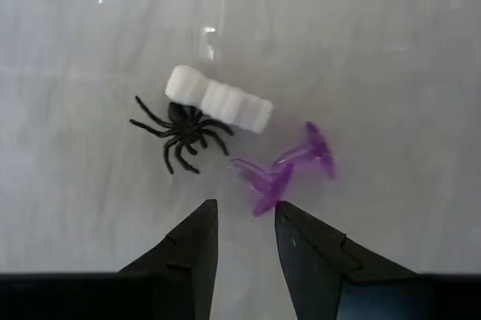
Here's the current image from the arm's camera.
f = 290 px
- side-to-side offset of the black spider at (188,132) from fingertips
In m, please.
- Just about 0.022m left.
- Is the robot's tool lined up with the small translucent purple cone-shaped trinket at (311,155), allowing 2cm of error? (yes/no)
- no
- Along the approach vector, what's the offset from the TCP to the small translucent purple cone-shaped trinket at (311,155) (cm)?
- Approx. 1.2cm.
